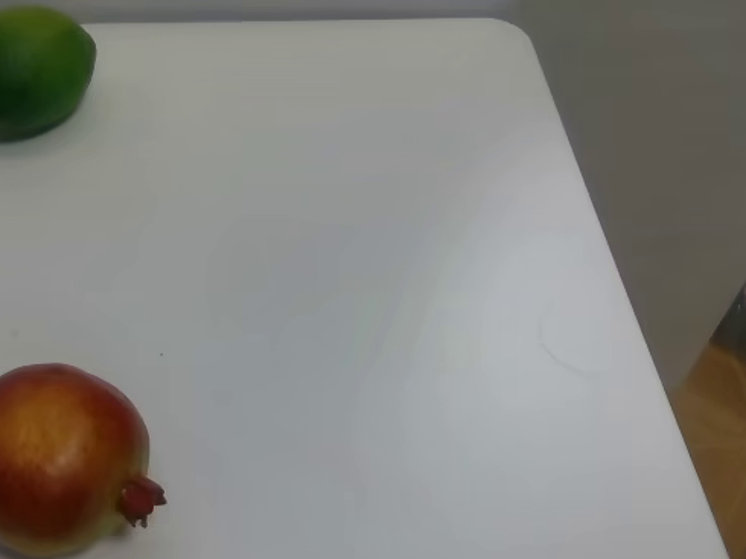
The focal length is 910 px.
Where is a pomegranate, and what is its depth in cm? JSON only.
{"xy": [52, 459], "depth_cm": 33.7}
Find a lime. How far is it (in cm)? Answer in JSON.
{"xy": [22, 69], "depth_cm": 50.2}
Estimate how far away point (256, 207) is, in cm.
51.6
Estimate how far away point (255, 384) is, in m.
0.434
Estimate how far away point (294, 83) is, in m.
0.591
